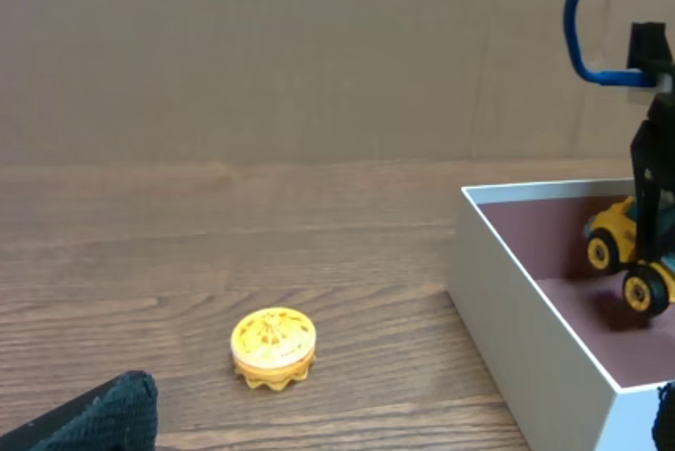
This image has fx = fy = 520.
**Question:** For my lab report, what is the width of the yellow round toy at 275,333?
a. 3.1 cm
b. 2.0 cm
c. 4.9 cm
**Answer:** c. 4.9 cm

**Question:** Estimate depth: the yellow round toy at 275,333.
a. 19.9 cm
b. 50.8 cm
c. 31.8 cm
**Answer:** c. 31.8 cm

